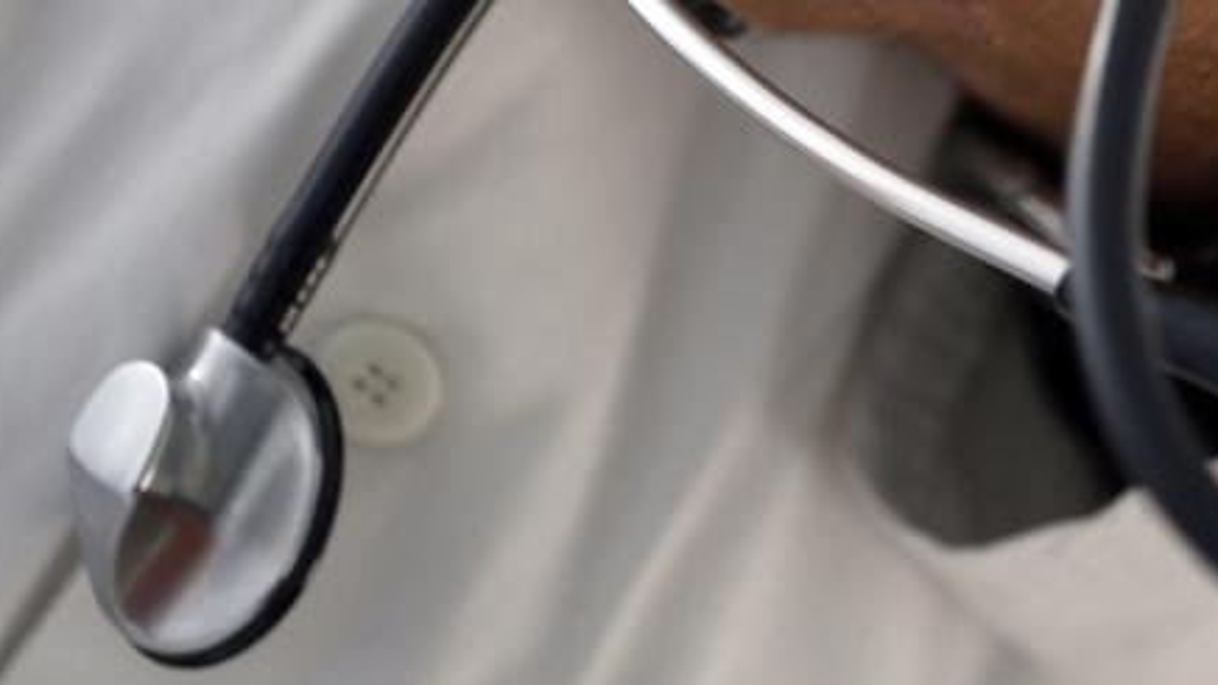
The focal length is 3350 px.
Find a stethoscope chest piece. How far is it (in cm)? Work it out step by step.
Location: (205, 496)
Edge pixels: (157, 658), (247, 350)
Span in the image = √((247 - 157)² + (658 - 350)²) = 321 px
Real span ≈ 5.5 cm
Distance = focal length × real span / span in the image = 3350 × 5.5 / 321 = 57.4 cm
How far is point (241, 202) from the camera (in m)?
0.60
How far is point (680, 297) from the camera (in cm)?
65.7
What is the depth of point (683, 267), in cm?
65.6
